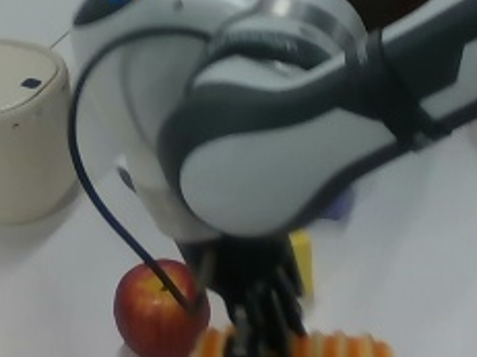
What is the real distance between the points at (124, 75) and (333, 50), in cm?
12.8
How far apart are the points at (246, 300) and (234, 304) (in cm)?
1.0
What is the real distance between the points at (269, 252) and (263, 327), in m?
0.06
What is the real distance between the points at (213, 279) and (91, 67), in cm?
18.3
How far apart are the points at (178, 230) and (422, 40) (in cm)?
26.9
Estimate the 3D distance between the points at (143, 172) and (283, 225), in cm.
15.0
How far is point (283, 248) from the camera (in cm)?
85.9
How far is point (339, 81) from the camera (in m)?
0.64
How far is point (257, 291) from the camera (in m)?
0.87
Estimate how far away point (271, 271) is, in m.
0.85
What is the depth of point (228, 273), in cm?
84.4
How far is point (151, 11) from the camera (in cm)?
75.1
